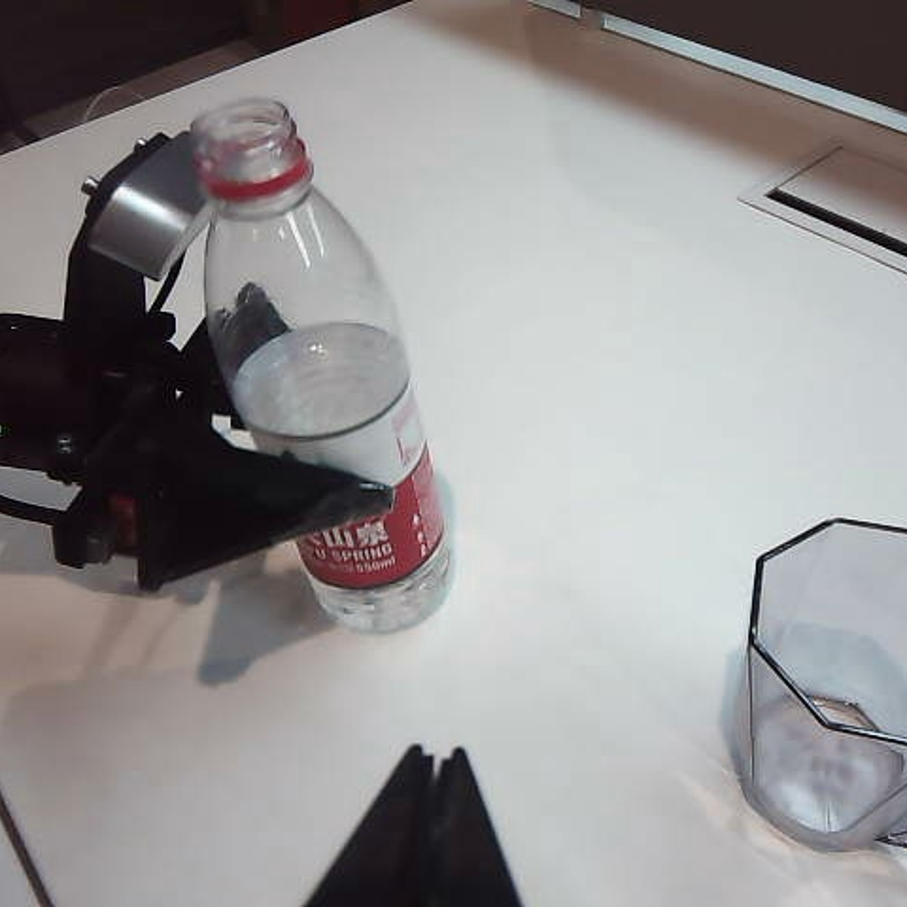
To grab the bottle, do I steer left or right?
=> Left
Distance from the jaw tips to the bottle along the approach axis (centimetres)? No need to be exact.
=> ~17cm
